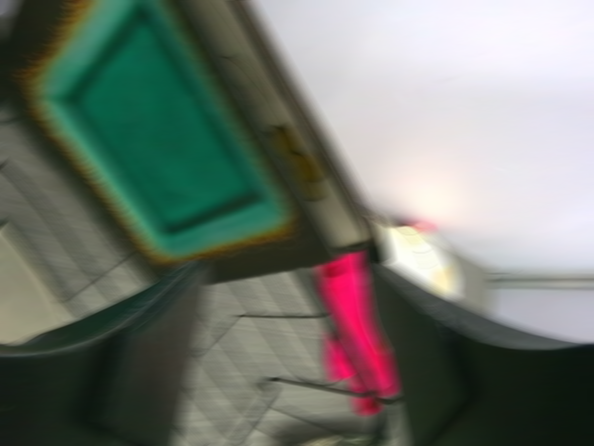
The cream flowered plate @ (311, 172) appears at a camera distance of twenty centimetres.
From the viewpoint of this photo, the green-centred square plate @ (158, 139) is twenty-three centimetres away.
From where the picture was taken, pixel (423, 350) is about nine centimetres away.
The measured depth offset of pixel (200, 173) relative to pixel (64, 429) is seventeen centimetres.
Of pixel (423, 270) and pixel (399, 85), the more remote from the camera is pixel (423, 270).
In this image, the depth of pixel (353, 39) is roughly twenty-seven centimetres.
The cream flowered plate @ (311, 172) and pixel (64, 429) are sixteen centimetres apart.
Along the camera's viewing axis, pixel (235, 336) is thirty-nine centimetres out.
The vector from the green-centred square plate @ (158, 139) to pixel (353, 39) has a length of sixteen centimetres.
